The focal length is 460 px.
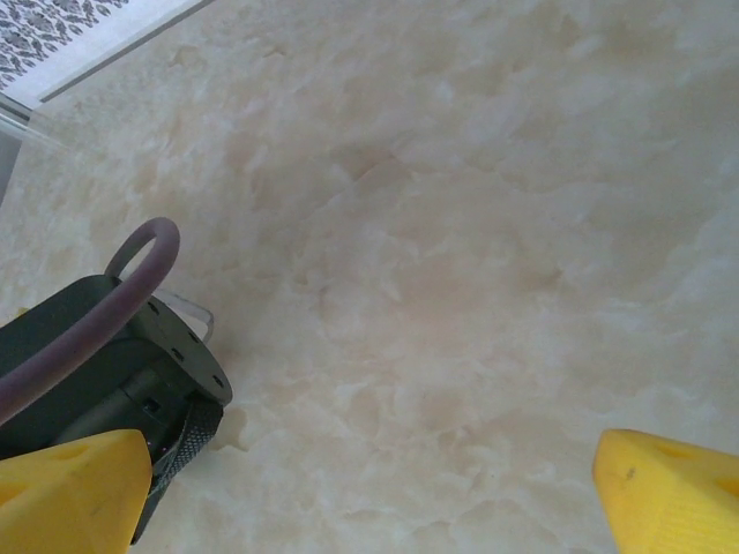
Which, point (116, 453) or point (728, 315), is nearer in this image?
point (116, 453)

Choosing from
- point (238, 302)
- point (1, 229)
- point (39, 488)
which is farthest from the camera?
point (1, 229)

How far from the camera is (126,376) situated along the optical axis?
0.147m

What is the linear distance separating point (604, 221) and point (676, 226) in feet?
0.094

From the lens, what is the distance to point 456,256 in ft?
0.807

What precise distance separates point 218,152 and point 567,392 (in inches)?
13.06

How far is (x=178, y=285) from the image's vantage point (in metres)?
0.367

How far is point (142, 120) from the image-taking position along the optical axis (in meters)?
0.484

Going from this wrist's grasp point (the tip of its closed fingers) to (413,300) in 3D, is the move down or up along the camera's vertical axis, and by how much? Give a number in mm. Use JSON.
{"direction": "up", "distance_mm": 25}

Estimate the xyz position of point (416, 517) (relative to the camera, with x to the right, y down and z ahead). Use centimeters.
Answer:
(2.2, 11.3, 21.7)

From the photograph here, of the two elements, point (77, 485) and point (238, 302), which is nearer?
point (77, 485)

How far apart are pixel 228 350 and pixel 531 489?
21.2 centimetres

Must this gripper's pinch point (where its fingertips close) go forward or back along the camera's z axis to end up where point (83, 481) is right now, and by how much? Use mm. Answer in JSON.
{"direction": "back", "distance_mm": 19}

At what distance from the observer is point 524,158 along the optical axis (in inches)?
9.52

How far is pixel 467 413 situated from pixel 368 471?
0.203 feet

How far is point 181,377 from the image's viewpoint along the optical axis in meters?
0.155

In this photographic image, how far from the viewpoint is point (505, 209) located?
23.9 cm

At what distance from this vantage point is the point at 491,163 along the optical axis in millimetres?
251

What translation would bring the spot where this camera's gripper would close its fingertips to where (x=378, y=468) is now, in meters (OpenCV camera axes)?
(0.004, 0.061, 0.141)

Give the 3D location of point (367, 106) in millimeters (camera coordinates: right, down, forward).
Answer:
(-1, -121, 313)

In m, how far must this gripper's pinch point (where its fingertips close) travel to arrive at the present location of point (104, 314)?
0.074

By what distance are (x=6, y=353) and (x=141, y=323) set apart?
0.043 metres

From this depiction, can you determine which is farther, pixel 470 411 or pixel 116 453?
pixel 470 411

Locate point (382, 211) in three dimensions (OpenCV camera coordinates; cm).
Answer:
(0.8, -4.3, 28.1)

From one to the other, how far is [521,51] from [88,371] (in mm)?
268

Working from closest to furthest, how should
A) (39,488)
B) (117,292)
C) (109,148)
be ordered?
(39,488), (117,292), (109,148)

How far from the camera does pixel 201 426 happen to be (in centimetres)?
17.0
